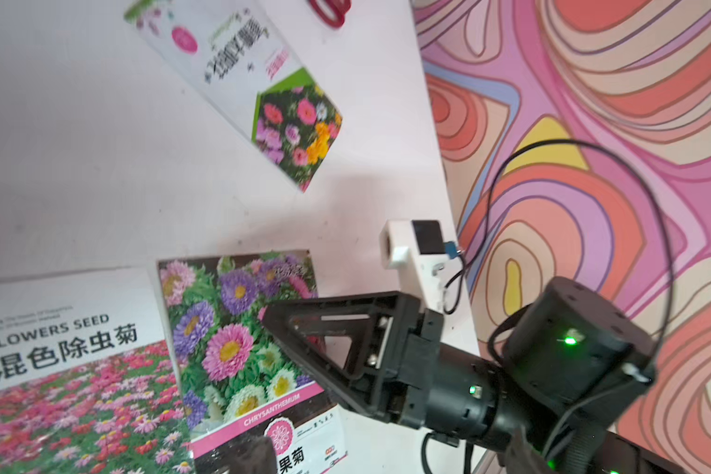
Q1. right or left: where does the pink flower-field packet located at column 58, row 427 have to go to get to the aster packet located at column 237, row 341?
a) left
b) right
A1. b

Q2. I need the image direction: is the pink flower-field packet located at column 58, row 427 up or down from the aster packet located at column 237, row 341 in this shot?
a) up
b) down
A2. b

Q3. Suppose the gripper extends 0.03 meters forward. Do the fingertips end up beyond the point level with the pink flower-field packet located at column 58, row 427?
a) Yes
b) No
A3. b

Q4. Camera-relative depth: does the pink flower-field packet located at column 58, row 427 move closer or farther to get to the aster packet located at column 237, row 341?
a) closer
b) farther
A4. b

